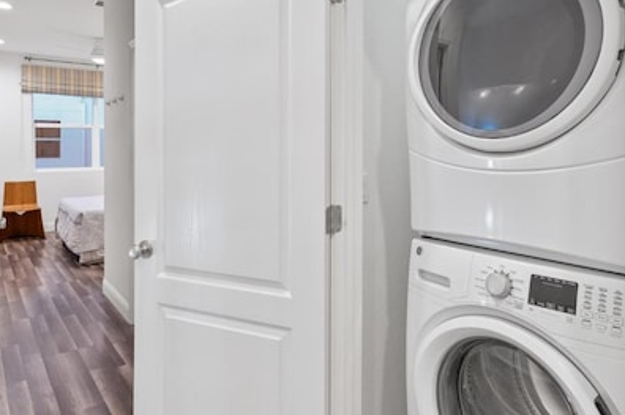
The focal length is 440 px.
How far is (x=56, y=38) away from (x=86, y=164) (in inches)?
93.9

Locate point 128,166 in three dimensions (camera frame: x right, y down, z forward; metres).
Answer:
(-1.44, -0.34, 3.55)

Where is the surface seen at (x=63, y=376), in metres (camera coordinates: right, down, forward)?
(-1.44, 0.96, 2.78)

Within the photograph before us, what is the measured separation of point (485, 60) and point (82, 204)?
5.31 meters

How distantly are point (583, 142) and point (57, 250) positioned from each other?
20.2 feet

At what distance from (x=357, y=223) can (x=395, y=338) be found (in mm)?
662

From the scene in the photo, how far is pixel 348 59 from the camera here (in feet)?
4.67

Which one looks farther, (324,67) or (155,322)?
(155,322)

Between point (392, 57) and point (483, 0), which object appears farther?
point (392, 57)

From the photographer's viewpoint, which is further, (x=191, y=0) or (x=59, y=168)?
(x=59, y=168)

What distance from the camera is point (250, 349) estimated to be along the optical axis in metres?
1.59

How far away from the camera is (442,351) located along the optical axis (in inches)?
50.4

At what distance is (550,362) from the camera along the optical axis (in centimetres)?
102

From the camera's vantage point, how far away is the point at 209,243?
5.28ft

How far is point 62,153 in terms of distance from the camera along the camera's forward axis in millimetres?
7266

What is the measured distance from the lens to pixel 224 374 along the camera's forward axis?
1.63 metres

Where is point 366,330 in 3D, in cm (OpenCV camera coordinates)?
(22, 48, 181)

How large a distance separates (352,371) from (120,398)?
1.60 metres

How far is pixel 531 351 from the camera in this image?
3.48 feet

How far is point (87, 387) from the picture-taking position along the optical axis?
266 centimetres

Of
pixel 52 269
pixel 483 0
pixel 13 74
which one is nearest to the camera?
pixel 483 0

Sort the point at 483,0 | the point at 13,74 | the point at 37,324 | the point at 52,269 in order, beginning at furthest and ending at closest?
the point at 13,74 > the point at 52,269 > the point at 37,324 > the point at 483,0

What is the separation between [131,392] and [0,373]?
85 centimetres
